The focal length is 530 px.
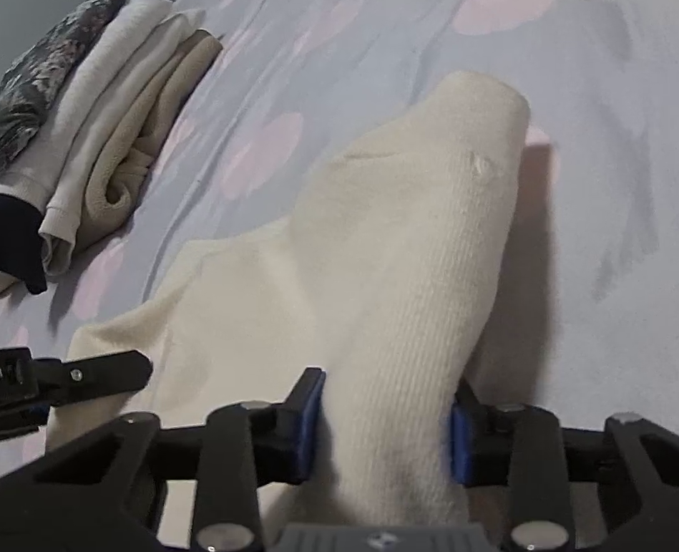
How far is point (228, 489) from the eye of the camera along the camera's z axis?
7.1 centimetres

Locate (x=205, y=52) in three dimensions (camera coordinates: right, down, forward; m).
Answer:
(-0.149, -0.238, 0.530)

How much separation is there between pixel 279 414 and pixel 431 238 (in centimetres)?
5.9

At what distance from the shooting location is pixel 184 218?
367mm

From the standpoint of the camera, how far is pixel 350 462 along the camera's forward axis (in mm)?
111

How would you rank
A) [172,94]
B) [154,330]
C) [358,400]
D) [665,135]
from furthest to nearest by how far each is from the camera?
[172,94] → [154,330] → [665,135] → [358,400]

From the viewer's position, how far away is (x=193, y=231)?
34.9 centimetres

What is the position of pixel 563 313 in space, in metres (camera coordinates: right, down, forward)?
(0.073, 0.013, 0.164)

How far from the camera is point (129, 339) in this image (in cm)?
27.1

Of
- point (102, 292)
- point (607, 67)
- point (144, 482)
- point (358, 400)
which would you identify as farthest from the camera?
point (102, 292)

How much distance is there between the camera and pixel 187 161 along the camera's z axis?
16.57 inches

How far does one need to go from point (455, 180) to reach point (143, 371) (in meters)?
0.18

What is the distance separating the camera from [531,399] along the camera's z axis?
0.16 m

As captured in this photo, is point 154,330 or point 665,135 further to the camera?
point 154,330

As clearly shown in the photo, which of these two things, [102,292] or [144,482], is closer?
[144,482]

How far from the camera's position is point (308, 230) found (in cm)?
18.4

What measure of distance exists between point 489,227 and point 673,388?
72 millimetres

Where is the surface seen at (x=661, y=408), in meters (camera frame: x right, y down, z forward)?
(0.090, 0.039, 0.127)

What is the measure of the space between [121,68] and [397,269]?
0.46m

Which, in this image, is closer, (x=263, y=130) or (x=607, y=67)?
(x=607, y=67)

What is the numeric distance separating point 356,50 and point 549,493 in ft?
1.14

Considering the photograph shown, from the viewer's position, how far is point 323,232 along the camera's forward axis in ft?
0.58

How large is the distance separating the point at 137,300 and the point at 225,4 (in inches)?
21.62
